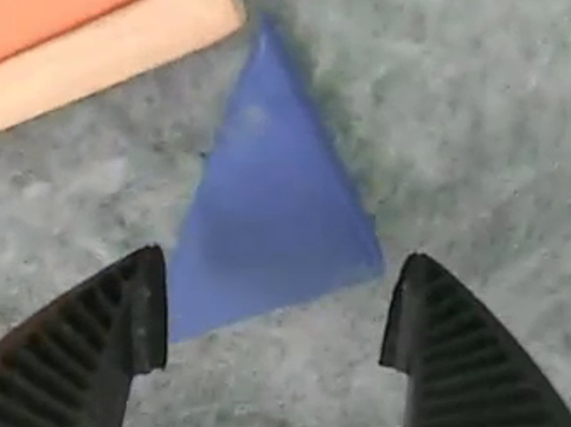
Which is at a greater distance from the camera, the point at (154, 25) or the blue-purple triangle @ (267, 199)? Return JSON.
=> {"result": "blue-purple triangle @ (267, 199)"}
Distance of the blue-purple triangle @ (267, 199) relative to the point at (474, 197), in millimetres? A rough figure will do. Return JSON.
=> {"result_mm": 36}
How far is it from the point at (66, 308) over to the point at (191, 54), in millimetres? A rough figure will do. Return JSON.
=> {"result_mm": 46}
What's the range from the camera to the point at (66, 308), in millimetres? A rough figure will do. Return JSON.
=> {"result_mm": 107}
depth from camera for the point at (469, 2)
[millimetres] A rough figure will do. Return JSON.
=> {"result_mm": 122}
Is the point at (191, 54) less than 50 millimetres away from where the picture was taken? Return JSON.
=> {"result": false}
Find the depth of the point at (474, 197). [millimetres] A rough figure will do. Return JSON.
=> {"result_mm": 141}
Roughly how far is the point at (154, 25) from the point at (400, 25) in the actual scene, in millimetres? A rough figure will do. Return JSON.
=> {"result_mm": 39}
